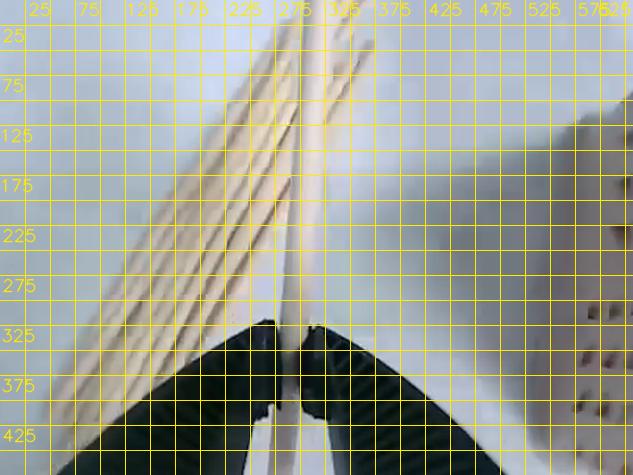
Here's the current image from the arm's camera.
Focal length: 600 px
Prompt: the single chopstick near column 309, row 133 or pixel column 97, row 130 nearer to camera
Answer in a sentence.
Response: The single chopstick near column 309, row 133 is nearer.

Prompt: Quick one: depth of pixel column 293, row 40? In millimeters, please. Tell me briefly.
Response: Roughly 259 millimeters from the viewpoint.

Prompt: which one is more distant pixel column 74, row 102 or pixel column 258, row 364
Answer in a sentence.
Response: I'd go with pixel column 74, row 102.

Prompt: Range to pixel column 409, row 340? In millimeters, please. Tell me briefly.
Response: 243 millimeters.

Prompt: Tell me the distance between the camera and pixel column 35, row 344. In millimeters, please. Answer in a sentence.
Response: That's 246 millimeters.

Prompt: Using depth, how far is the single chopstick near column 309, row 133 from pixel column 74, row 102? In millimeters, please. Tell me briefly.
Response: Close to 168 millimeters.

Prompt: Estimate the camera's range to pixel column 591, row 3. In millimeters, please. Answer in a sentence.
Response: Pixel column 591, row 3 sits about 257 millimeters away.

